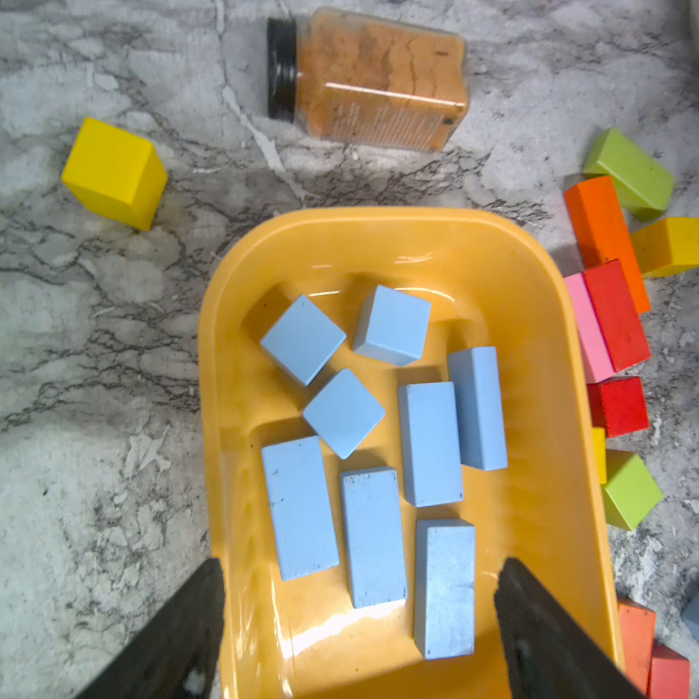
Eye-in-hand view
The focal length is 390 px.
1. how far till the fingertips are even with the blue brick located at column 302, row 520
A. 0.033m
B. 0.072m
B
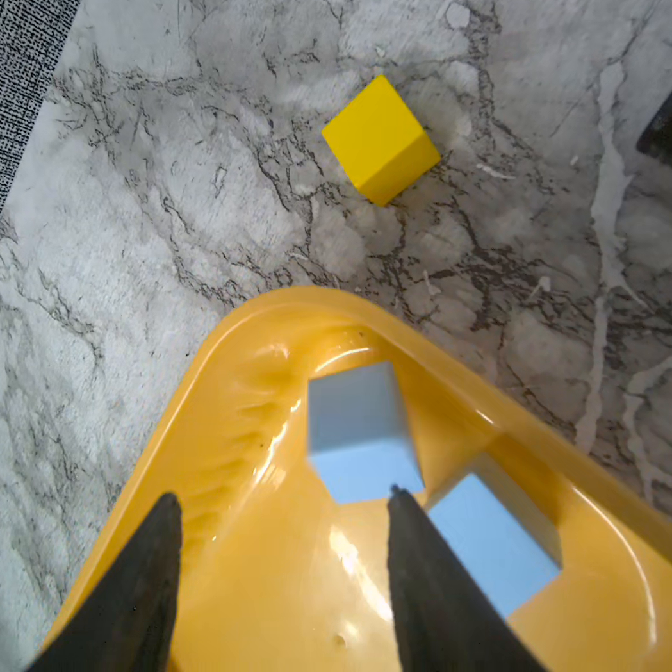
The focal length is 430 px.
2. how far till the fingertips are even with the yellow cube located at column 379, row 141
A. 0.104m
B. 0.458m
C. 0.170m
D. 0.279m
A
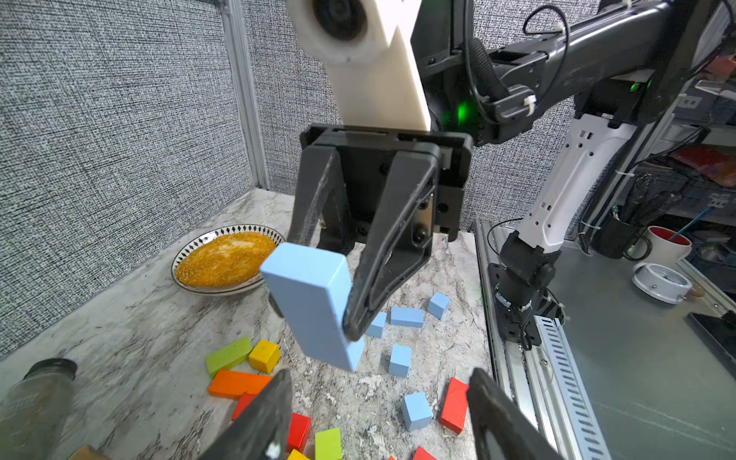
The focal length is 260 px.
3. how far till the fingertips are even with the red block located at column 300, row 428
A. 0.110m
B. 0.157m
A
